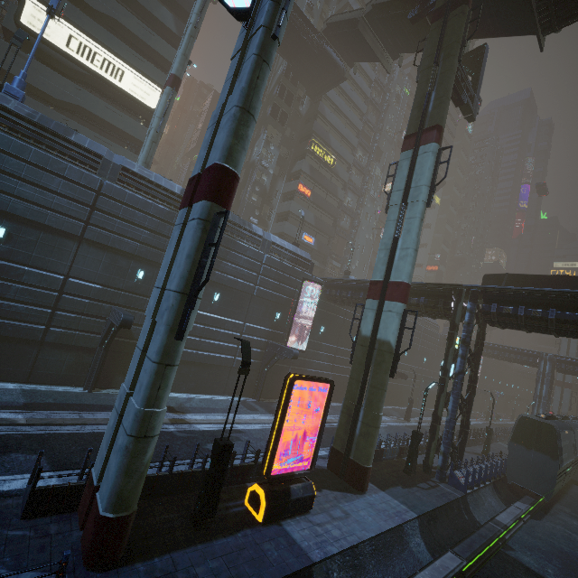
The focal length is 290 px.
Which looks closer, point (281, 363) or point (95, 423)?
point (95, 423)

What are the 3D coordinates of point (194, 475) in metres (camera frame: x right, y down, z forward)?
(-3.36, 6.63, 10.28)

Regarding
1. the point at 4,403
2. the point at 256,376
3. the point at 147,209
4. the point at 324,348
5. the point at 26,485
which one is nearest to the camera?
the point at 26,485

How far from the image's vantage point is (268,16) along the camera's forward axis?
334 inches

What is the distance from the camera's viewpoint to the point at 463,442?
19.2 m

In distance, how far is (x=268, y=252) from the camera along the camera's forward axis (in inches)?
983

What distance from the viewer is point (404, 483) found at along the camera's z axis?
619 inches

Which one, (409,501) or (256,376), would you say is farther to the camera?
(256,376)

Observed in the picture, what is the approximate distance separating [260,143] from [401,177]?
2485 cm

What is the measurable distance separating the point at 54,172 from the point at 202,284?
1468 centimetres

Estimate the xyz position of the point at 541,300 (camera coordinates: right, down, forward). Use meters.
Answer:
(14.00, 0.63, 16.03)

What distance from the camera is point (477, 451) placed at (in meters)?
27.2

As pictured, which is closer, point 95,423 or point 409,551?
point 409,551

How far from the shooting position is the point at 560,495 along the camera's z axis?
2445 cm

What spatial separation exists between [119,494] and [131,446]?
3.52 ft

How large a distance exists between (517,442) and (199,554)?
23.4 meters

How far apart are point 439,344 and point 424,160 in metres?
38.8

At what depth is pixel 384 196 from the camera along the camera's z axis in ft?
184

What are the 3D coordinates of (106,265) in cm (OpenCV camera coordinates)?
(-1096, -138, 1731)

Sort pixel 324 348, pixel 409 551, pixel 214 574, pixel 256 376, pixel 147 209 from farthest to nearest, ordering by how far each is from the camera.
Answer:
pixel 324 348 > pixel 256 376 > pixel 147 209 > pixel 409 551 > pixel 214 574

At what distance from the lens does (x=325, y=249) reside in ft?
139

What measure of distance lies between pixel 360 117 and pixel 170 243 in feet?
156

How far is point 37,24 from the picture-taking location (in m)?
22.7
